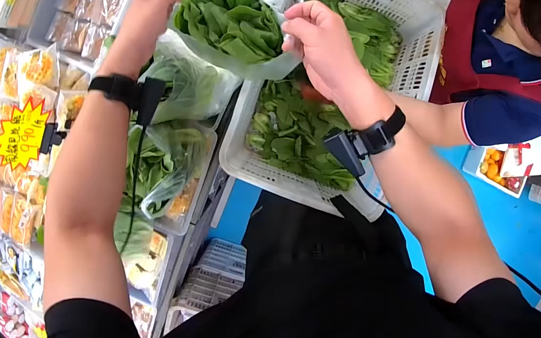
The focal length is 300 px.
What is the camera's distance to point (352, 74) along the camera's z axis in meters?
0.332

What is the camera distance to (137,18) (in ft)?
1.118

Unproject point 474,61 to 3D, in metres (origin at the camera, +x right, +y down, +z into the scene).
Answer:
(0.425, -0.206, 0.479)

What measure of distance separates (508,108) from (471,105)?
0.088 meters

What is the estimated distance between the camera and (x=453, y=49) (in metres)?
0.544

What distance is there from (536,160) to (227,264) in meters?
1.964

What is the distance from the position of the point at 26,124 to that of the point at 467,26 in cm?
86.9

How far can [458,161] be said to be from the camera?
1.558 meters

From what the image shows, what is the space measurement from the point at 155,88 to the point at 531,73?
0.626 meters

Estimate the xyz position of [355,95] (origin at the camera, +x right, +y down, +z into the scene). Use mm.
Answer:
(102, -86, 339)

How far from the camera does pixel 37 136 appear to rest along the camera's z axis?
412 millimetres

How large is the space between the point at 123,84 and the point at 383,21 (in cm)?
80.8

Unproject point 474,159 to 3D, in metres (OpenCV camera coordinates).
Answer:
(1.236, -0.017, 1.510)

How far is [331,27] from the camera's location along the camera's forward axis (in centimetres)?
32.8

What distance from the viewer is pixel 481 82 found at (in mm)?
479

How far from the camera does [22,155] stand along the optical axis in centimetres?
40.2

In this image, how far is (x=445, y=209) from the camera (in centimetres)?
31.9
